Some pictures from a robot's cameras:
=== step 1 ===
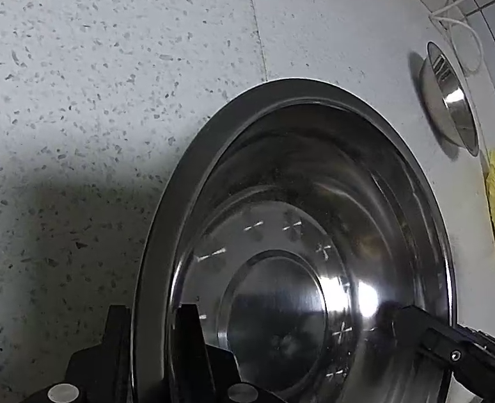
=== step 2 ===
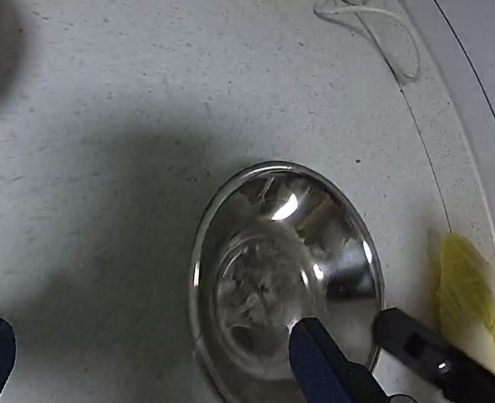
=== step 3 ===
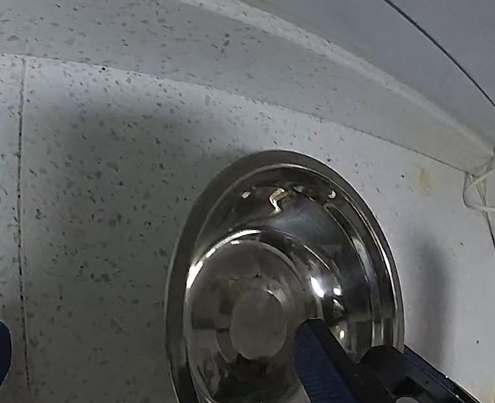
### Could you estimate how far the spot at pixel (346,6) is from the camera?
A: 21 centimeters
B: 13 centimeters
A: 21 centimeters

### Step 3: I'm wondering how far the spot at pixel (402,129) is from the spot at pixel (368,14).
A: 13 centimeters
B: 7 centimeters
A: 13 centimeters

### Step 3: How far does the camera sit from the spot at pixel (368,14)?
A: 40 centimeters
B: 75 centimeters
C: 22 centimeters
C: 22 centimeters

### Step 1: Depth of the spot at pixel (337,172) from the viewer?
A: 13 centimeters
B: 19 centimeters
B: 19 centimeters

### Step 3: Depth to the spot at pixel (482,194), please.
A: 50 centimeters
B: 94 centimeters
A: 50 centimeters

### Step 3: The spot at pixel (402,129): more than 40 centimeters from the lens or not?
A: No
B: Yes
A: No

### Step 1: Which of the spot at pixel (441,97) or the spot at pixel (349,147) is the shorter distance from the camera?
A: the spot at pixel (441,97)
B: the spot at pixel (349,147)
B: the spot at pixel (349,147)

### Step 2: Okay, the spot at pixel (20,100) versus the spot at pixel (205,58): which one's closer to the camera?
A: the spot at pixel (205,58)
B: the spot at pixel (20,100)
B: the spot at pixel (20,100)

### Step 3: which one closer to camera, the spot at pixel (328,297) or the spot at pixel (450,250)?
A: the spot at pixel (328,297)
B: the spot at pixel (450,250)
A: the spot at pixel (328,297)

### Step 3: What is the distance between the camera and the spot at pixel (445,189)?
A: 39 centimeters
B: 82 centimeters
A: 39 centimeters

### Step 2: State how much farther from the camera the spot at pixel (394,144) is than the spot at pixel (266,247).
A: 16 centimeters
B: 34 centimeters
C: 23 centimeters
A: 16 centimeters

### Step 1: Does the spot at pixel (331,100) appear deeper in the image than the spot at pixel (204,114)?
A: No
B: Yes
A: No

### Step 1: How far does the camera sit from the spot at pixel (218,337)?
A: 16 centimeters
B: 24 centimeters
A: 16 centimeters

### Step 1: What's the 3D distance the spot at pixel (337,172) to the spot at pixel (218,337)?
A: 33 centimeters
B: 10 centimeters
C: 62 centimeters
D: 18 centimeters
B: 10 centimeters

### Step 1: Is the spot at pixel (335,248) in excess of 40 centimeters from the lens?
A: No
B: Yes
A: No

